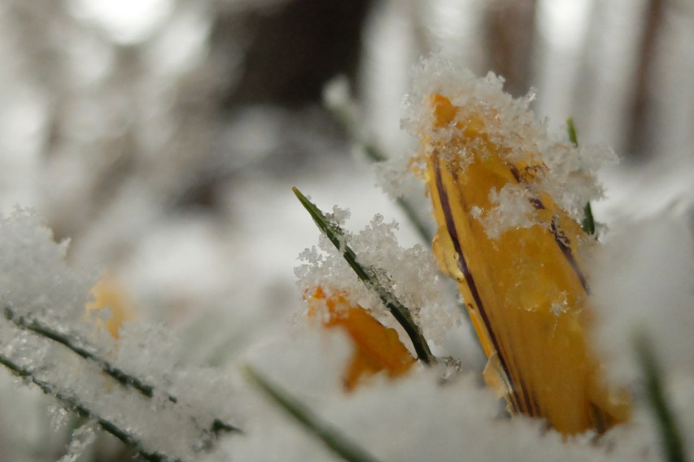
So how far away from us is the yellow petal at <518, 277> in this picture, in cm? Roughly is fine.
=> 6cm
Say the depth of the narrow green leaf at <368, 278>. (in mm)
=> 57mm
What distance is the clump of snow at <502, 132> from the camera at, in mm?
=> 58mm
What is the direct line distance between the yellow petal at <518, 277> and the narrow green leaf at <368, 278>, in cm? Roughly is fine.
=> 1cm
